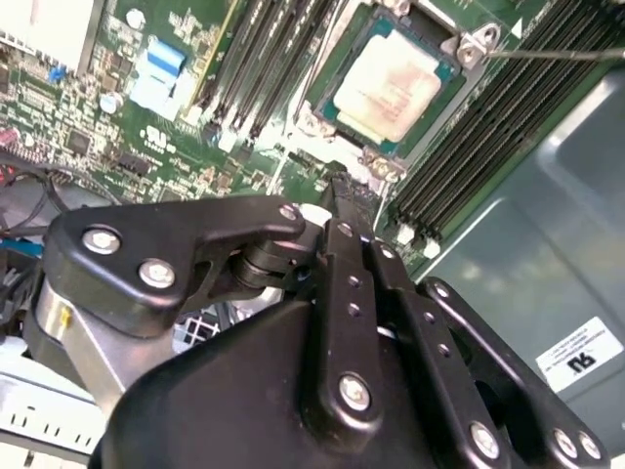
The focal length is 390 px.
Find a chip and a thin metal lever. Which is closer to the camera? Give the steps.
Chip: at (395, 82), depth ~ 19.0 cm
Thin metal lever: at (562, 54), depth ~ 14.3 cm
Depths: 14.3 < 19.0
Closer to the camera: thin metal lever
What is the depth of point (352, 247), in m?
0.114
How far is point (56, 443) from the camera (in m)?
0.240
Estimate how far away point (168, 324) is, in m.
0.072
